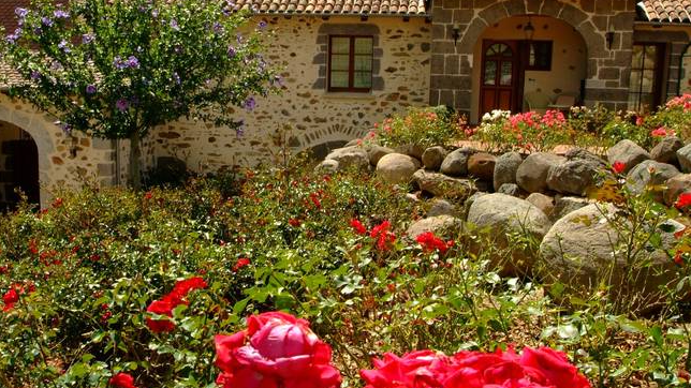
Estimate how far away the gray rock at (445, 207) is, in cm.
803.9
